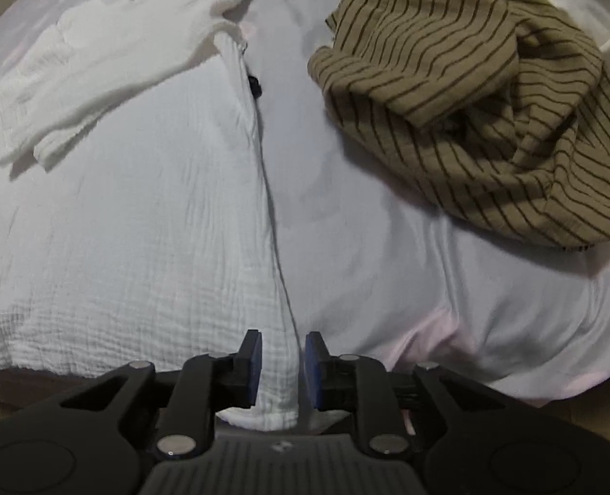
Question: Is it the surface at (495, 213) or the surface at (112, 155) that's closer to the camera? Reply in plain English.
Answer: That would be the surface at (495, 213).

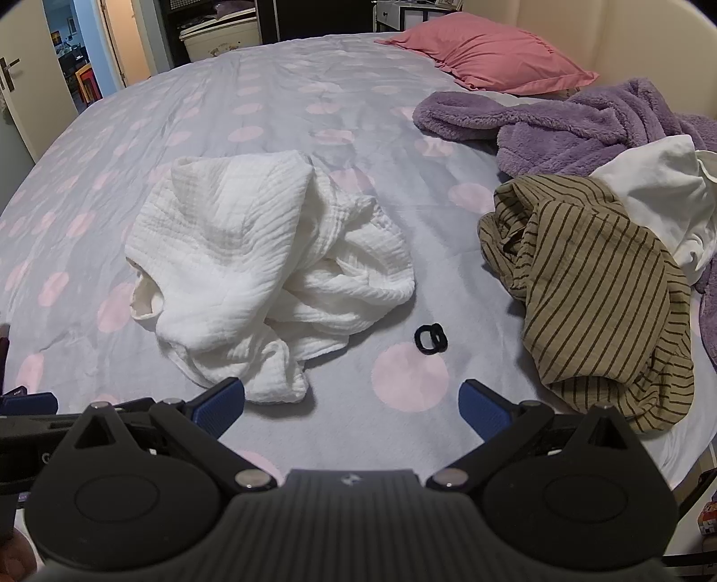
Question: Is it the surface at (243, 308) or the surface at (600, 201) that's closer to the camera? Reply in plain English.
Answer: That would be the surface at (243, 308).

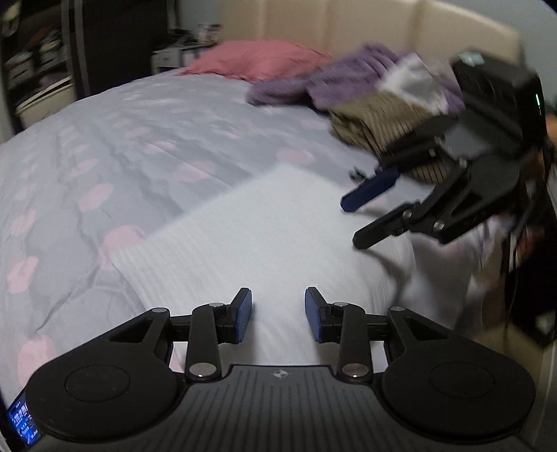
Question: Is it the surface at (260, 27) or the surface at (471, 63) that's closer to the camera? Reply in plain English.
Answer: That would be the surface at (471, 63).

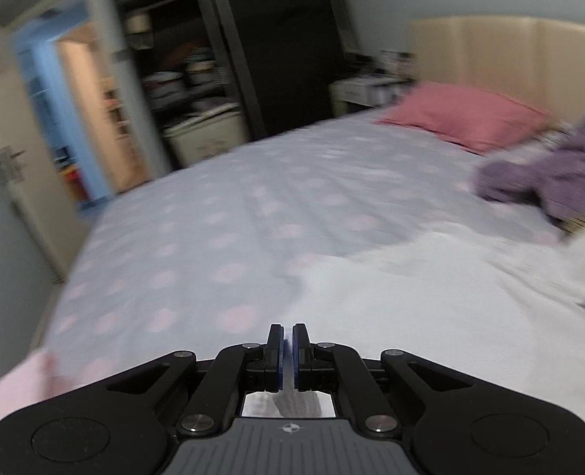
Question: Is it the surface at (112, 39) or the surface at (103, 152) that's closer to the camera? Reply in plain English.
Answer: That would be the surface at (112, 39).

